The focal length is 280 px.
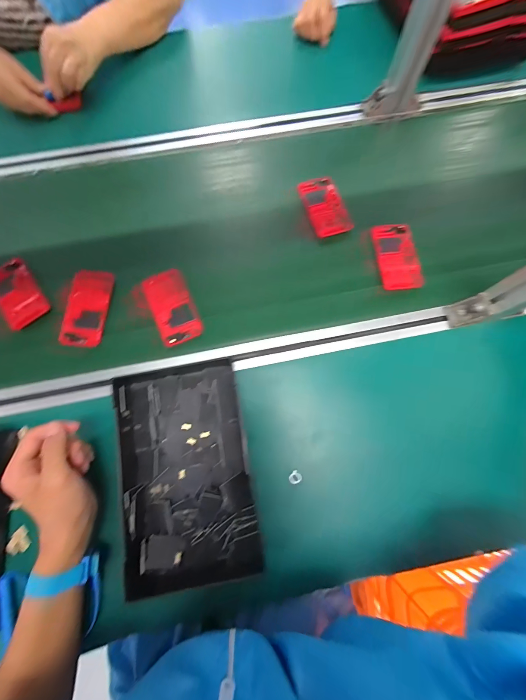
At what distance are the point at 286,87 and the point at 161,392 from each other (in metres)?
0.856

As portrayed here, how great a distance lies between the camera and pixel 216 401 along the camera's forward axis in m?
0.378

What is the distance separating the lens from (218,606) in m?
0.379

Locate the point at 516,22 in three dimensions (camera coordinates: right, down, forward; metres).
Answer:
(0.457, -0.591, 0.498)

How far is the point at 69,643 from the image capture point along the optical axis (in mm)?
313

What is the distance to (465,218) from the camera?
595mm

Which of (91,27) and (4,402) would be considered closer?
(4,402)

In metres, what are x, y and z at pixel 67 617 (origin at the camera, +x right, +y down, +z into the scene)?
(-0.221, 0.302, 0.312)

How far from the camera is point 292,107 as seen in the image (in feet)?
2.555

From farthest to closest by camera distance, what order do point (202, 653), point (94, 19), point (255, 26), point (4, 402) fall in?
point (255, 26) → point (94, 19) → point (4, 402) → point (202, 653)

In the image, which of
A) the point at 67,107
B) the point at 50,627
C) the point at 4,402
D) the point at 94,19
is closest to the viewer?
the point at 50,627

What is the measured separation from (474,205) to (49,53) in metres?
0.857

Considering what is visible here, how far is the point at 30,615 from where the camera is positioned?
0.291m

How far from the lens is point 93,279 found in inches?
16.99

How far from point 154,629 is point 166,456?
0.223m

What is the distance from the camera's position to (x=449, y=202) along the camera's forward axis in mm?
607

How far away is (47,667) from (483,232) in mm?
946

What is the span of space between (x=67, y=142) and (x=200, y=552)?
2.864 feet

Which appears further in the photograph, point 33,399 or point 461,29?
point 461,29

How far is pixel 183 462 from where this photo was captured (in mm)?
367

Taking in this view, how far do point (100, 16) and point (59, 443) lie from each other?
753 millimetres

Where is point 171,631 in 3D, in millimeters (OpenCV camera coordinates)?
(-120, 372, 364)

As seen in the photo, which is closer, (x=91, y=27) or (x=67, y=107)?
(x=91, y=27)
